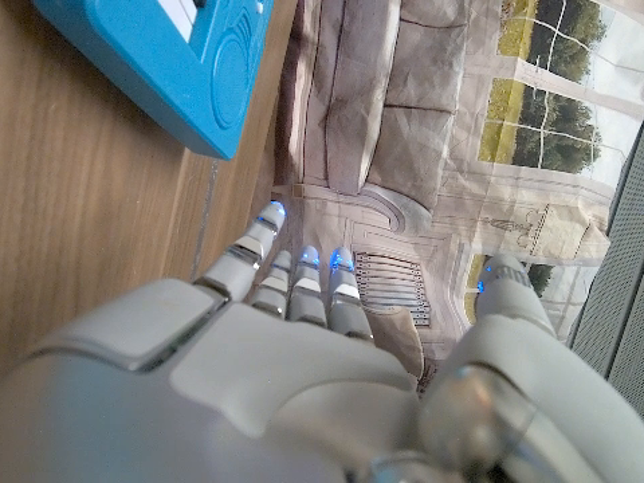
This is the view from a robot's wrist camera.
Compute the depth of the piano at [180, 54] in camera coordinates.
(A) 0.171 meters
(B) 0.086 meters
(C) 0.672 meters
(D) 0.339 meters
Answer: (A) 0.171 meters
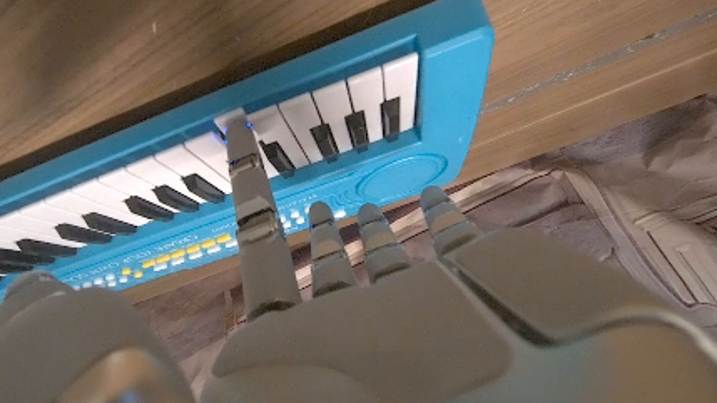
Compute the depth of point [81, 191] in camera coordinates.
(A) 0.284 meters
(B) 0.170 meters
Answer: (B) 0.170 meters
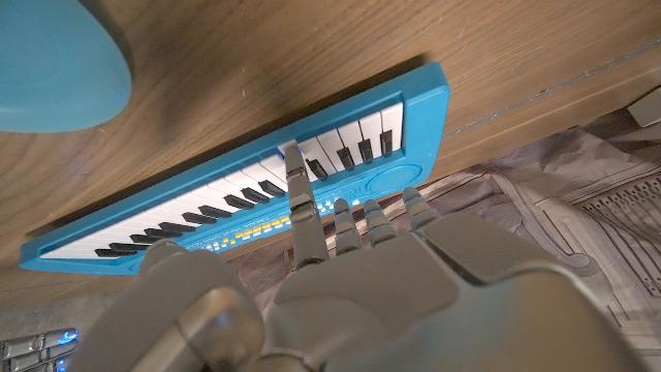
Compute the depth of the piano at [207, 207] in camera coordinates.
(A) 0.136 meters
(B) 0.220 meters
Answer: (B) 0.220 meters
